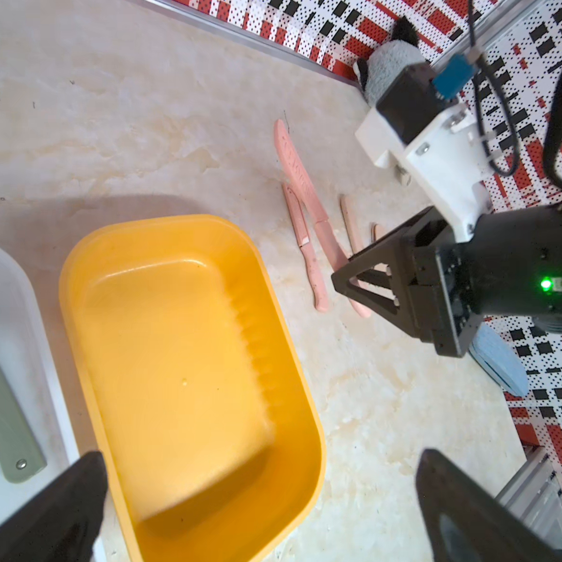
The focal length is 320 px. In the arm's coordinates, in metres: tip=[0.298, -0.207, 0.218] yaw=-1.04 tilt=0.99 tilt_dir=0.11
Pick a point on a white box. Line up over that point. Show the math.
White box: pixel (34, 309)
Going straight down, the gripper lands at: (122, 444)
Offset right in the image ≈ -0.075 m
Offset up in the image ≈ 0.073 m
Image right, in the arm's axes = (cos(yaw), sin(yaw)) = (cos(-1.04), sin(-1.04)) = (0.506, -0.862)
Image up, in the arm's axes = (-sin(yaw), cos(yaw)) = (0.862, 0.506)
Move = offset right × image right + offset up × image up = -0.075 × (0.506, -0.862) + 0.073 × (0.862, 0.506) = (0.025, 0.102) m
New position = tip + move = (0.298, -0.207) + (0.025, 0.102) = (0.323, -0.105) m
Distance to move = √(0.025² + 0.102²) = 0.105 m
Lined up already (within 0.02 m)? 0.105 ≥ 0.02, so no
